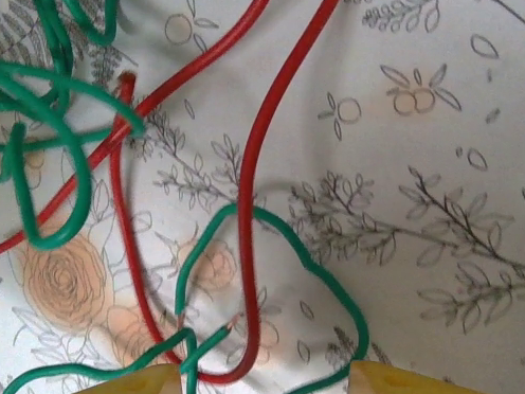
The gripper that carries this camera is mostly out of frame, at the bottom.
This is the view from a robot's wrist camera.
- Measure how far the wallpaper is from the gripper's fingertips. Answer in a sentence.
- The separation between the fingertips and the wallpaper measures 6.2 centimeters.
